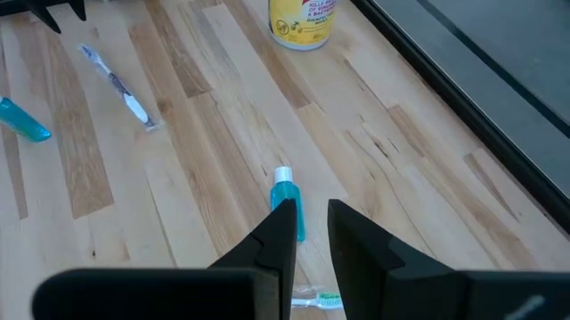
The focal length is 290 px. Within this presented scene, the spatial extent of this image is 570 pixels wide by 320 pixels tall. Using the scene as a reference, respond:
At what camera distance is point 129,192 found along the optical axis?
35.4cm

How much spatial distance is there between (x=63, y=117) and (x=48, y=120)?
0.019 meters

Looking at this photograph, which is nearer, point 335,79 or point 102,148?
point 102,148

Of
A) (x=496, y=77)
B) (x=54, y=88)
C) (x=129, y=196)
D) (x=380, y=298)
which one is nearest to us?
(x=380, y=298)

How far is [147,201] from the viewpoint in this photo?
0.350 metres

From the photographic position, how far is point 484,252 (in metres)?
0.348

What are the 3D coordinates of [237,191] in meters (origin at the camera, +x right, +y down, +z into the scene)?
(-0.060, 0.037, 0.364)

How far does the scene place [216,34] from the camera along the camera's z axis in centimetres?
49.1

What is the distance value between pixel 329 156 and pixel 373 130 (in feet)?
0.269

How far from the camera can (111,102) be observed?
0.413m

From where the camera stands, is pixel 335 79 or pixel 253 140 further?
pixel 335 79

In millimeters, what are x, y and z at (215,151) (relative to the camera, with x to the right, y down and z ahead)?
(-92, -14, 387)

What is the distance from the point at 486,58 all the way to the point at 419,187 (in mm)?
1872

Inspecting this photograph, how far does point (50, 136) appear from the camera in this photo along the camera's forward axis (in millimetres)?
382

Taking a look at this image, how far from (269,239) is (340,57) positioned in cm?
46.7

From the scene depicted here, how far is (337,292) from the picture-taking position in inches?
12.47

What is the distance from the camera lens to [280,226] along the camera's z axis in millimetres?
80

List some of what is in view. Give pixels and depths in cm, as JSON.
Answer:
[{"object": "small blue tube", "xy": [283, 190], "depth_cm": 34.5}]
